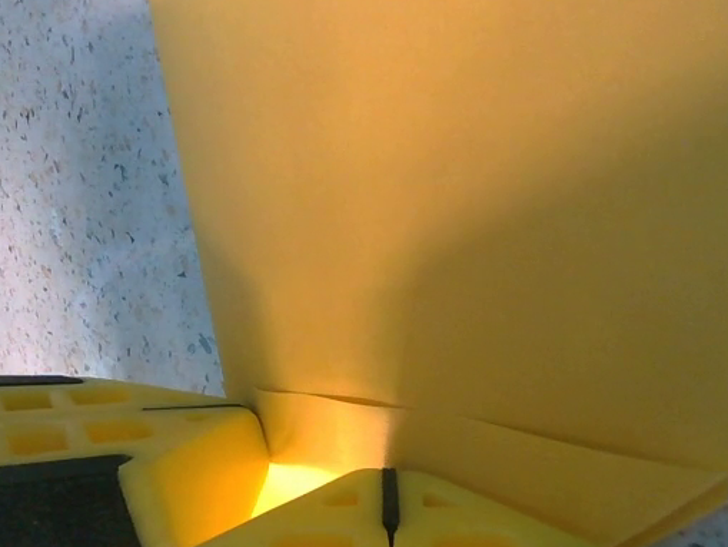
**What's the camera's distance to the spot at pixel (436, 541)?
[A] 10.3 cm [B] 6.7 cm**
[B]

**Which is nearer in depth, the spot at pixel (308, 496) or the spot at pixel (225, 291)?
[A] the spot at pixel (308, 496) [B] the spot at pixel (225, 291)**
[A]

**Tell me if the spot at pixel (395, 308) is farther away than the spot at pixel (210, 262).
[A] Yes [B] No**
[B]

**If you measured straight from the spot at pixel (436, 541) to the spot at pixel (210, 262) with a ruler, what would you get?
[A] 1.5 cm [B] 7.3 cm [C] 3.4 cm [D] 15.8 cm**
[B]

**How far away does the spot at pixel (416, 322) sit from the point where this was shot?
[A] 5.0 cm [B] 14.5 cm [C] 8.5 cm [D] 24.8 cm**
[C]

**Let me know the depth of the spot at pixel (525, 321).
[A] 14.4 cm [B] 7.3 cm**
[B]

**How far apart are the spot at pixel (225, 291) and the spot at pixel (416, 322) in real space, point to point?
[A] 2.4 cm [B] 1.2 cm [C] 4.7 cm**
[C]

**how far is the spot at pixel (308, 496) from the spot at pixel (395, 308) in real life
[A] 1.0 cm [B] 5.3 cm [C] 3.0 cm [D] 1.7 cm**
[C]

